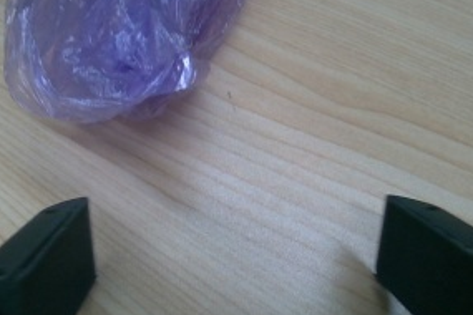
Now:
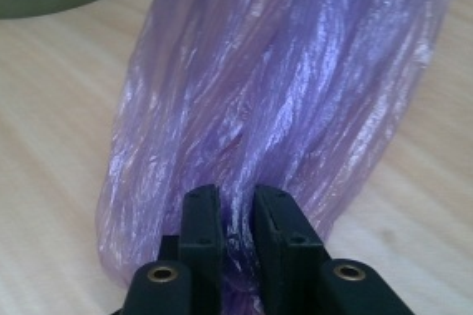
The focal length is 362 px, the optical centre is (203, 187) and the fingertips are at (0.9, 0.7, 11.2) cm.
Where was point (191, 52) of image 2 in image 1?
out of view
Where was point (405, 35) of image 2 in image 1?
out of view
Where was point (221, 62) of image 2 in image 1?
out of view
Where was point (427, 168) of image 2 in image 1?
[260, 45]
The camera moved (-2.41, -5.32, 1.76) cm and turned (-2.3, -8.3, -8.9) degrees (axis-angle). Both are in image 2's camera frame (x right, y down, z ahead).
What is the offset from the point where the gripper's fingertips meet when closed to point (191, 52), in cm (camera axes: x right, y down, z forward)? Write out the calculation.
Match in image 1: out of view, so can't triangulate
Depth: about 13.5 cm
Right of the camera = (x - centre x) * depth / focal length = (191 - 203) * 13.5 / 362 = -0.4 cm
Down from the camera = (y - centre y) * depth / focal length = (52 - 187) * 13.5 / 362 = -5.0 cm
From the fingertips = (right, down, depth) - fingertips = (-0.4, -5.0, 13.5) - (0.9, 0.7, 11.2) = (-1.3, -5.7, 2.3) cm
Would the fingertips close on that exact spot? no
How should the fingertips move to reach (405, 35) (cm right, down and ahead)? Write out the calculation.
Match in image 1: out of view, so can't triangulate
Depth: about 14.1 cm
Right of the camera: about 8.0 cm
Down from the camera: about -6.0 cm
From the fingertips = (right, down, depth) - fingertips = (8.0, -6.0, 14.1) - (0.9, 0.7, 11.2) = (7.1, -6.7, 2.9) cm
Would the fingertips close on that exact spot? no
